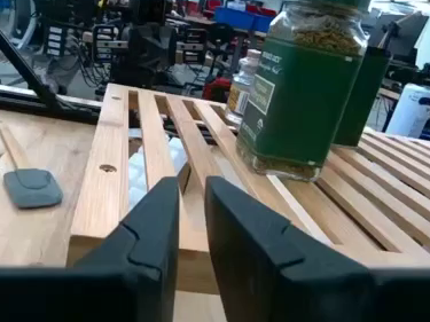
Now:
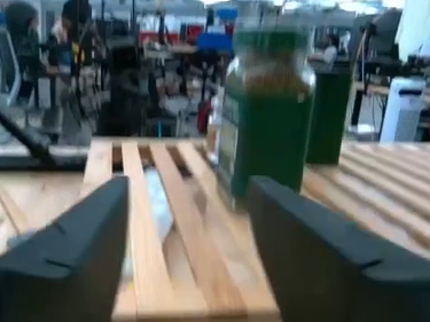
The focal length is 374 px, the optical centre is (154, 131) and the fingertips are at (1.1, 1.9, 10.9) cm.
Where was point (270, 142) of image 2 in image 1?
[307, 102]
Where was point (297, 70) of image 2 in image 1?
[350, 30]
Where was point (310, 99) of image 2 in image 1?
[357, 62]
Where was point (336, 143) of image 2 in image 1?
[360, 126]
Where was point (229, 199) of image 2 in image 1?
[250, 157]
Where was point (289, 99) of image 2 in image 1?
[337, 58]
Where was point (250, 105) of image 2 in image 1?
[294, 59]
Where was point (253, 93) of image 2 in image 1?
[300, 46]
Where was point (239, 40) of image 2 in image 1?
out of view
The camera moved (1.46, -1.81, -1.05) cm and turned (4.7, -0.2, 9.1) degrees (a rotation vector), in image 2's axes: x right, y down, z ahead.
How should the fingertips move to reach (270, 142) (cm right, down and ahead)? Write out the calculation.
Same point in image 1: (307, 102)
Lens distortion: small
Corrected for the turn = (307, 102) rotated by (-4.7, 0.2, -9.1) degrees = (304, 109)
Parallax in x = 304 - 270 = 34 px
Pixels from centre = 304 - 154 = 150 px
Depth = (focal length * move right - pixels from centre * move ahead) / parallax = (374 * 1.46 - 150 * (-1.05)) / 34 = (546.04 - (-157.5)) / 34 = 703.54 / 34 = 20.7 cm
Right of the camera = (x - centre x) * depth / focal length = (270 - 154) * 20.7 / 374 = 6.4 cm
Down from the camera = (y - centre y) * depth / focal length = (142 - 131) * 20.7 / 374 = 0.6 cm
From the fingertips = (right, down, depth) - fingertips = (6.4, 0.6, 20.7) - (1.1, 1.9, 10.9) = (5.3, -1.3, 9.8) cm
Between the fingers? no
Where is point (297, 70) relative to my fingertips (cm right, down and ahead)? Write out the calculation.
Same point in image 1: (350, 30)
Lens distortion: small
Corrected for the turn = (350, 30) rotated by (-4.7, 0.2, -9.1) degrees = (332, 33)
Parallax in y = 33 - 70 = -37 px
Pixels from centre = 33 - 131 = -98 px
Depth = (focal length * move down - pixels from centre * move ahead) / parallax = (374 * (-1.81) - (-98) * (-1.05)) / (-37) = (-676.94 - 102.9) / (-37) = -779.84 / (-37) = 21.1 cm
Right of the camera = (x - centre x) * depth / focal length = (297 - 154) * 21.1 / 374 = 8.1 cm
Down from the camera = (y - centre y) * depth / focal length = (70 - 131) * 21.1 / 374 = -3.4 cm
From the fingertips = (right, down, depth) - fingertips = (8.1, -3.4, 21.1) - (1.1, 1.9, 10.9) = (7.0, -5.3, 10.2) cm
Between the fingers? no
